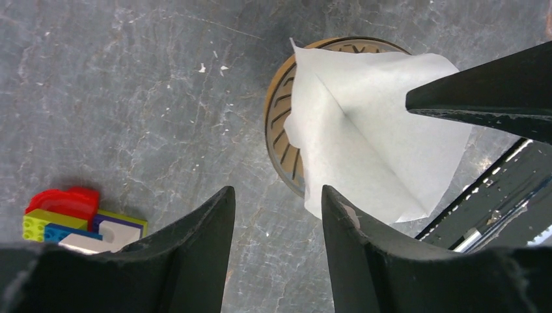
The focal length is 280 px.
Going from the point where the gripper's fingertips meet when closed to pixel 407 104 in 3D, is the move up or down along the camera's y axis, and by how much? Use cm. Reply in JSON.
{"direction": "up", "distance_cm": 4.2}

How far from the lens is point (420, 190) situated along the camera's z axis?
0.518 ft

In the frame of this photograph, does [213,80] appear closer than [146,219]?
Yes

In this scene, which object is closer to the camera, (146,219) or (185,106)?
(185,106)

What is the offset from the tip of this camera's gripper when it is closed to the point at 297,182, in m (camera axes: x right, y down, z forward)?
(0.014, -0.002, 0.038)

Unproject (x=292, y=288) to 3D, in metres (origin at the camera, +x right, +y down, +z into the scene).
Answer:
(0.018, 0.191, 0.410)

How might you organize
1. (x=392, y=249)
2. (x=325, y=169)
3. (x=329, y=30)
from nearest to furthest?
(x=392, y=249)
(x=325, y=169)
(x=329, y=30)

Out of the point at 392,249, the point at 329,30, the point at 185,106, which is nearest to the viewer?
the point at 392,249

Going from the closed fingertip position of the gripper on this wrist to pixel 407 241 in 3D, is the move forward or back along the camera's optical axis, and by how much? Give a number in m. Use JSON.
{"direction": "back", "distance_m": 0.071}

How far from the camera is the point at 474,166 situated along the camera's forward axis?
349 mm

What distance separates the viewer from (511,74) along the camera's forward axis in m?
0.096

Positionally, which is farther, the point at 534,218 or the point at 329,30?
the point at 534,218

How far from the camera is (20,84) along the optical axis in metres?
0.334

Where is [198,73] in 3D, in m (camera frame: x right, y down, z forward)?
(-0.095, -0.097, 0.325)

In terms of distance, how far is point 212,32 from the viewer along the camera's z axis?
312mm

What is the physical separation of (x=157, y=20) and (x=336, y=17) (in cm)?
19.7

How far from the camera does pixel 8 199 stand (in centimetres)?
38.0

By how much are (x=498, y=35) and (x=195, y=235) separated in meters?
0.379

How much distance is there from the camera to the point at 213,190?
1.206ft

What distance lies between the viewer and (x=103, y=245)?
0.325 meters

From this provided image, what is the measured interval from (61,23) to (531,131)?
0.421 m

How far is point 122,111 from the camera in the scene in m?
0.340

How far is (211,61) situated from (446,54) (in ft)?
0.868

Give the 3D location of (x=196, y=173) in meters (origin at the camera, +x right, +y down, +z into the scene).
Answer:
(-0.107, 0.021, 0.362)

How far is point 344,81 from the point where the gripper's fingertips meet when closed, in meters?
0.066

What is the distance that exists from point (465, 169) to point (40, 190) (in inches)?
21.91

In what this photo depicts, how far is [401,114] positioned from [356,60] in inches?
1.48
